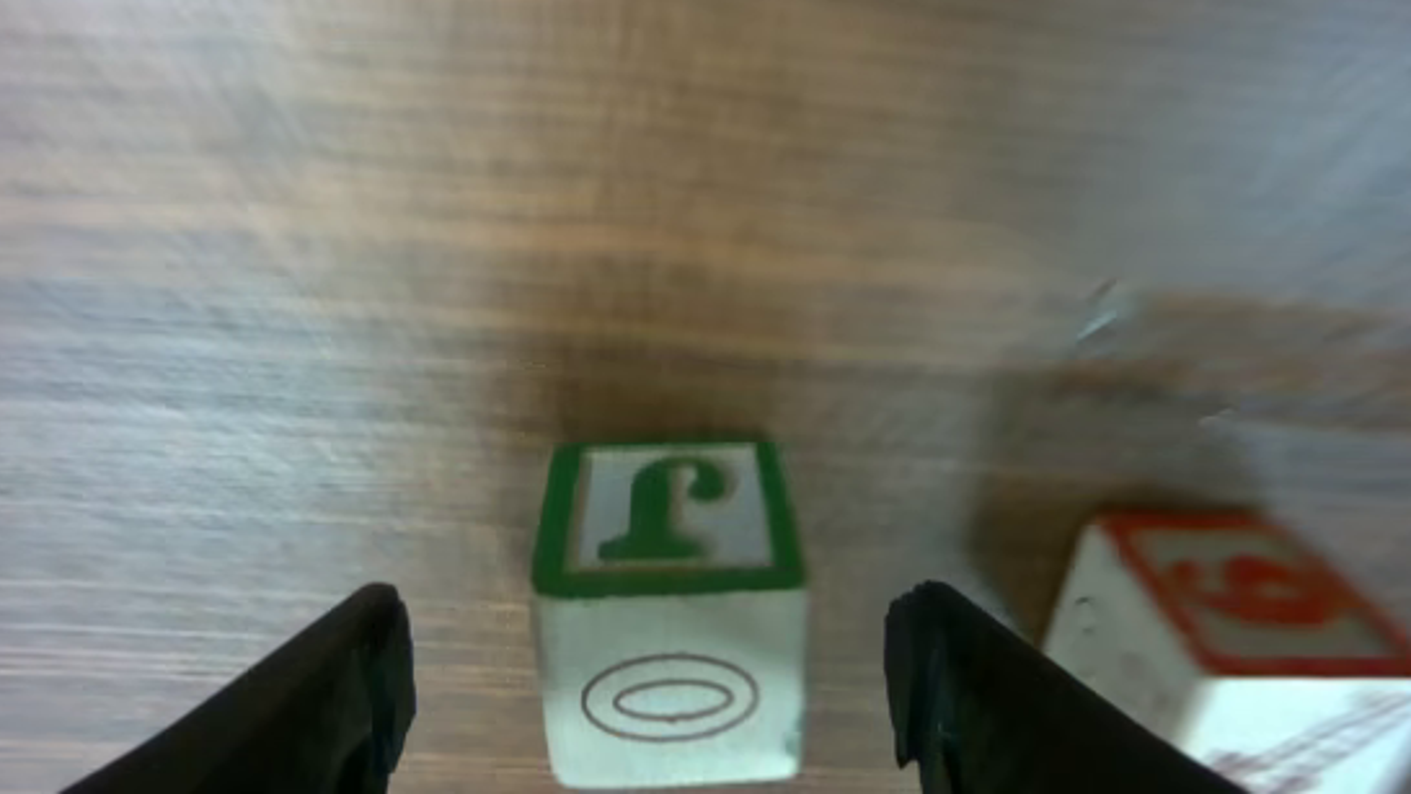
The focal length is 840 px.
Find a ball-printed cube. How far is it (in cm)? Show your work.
Pixel: (670, 572)
Edge pixels: (537, 618), (805, 611)
Span in pixels = √((805 − 537)² + (618 − 611)²) = 268 px
Actual span ≈ 2.8 cm
Depth = focal length × actual span / span in pixels = 840 × 2.8 / 268 = 8.8 cm
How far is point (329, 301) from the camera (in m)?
0.104
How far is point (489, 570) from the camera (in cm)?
12.3
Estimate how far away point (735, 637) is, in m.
0.089
